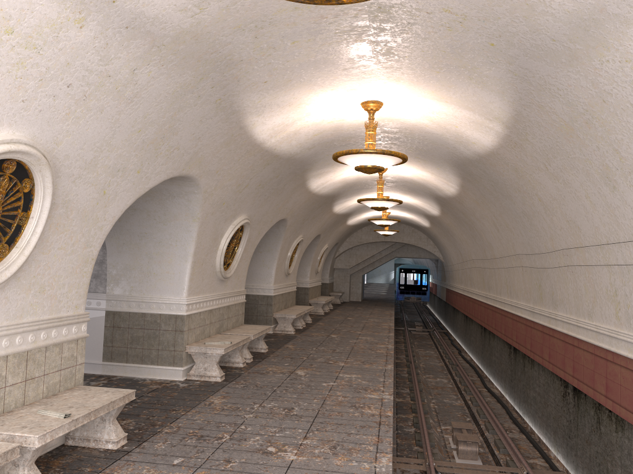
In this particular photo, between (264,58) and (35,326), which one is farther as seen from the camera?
(264,58)

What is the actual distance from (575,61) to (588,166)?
161 centimetres

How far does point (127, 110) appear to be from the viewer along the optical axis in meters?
4.81

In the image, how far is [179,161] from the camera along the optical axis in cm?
633

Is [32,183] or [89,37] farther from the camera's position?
[32,183]

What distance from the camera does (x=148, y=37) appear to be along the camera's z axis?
4.19 metres

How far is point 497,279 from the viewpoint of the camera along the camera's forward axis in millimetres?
13076

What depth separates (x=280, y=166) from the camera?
30.5 ft

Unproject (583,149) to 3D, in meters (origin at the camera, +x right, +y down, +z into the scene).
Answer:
(2.62, -0.86, 5.39)

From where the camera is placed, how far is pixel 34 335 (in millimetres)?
4786

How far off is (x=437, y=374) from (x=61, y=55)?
13.9 metres

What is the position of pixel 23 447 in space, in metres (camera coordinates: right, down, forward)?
(-2.11, 1.52, 3.96)

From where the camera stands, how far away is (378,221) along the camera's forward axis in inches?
654

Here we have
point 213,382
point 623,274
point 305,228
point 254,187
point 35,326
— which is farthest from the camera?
point 305,228

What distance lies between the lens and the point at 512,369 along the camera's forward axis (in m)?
11.9

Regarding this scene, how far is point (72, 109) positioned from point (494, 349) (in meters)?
12.3

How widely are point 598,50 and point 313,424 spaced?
4.62m

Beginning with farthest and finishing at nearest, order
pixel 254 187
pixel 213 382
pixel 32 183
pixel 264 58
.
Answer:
pixel 254 187 > pixel 213 382 > pixel 264 58 > pixel 32 183

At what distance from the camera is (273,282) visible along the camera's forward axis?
46.7 ft

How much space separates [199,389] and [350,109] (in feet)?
14.6

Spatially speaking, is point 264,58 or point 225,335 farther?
point 225,335

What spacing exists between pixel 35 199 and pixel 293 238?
10813mm

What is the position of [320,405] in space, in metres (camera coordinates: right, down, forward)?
(0.05, 2.18, 7.06)
